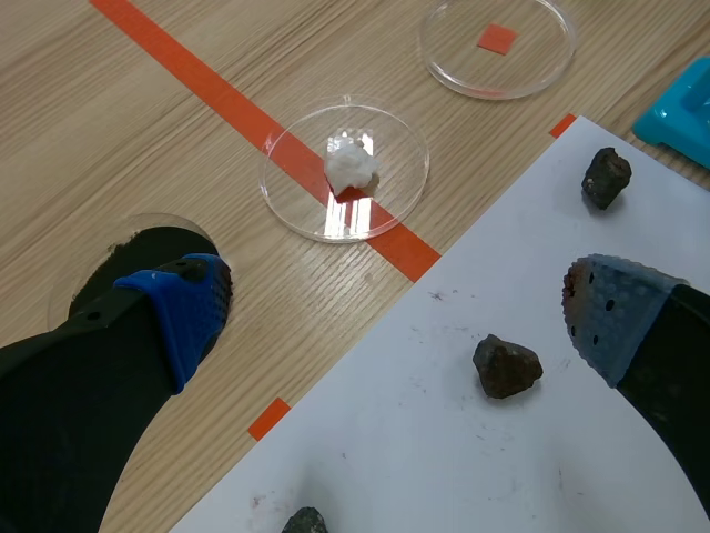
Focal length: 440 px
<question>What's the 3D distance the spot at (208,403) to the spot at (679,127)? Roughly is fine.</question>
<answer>26 cm</answer>
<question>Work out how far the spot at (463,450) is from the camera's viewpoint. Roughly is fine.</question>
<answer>18 cm</answer>
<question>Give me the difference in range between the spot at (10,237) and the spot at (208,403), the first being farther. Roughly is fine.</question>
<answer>4 cm</answer>
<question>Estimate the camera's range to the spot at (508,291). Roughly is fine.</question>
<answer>20 cm</answer>
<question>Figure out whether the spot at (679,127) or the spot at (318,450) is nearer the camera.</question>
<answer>The spot at (318,450)</answer>
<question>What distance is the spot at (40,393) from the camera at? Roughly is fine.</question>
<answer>6 cm</answer>
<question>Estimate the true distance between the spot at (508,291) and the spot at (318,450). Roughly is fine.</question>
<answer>11 cm</answer>
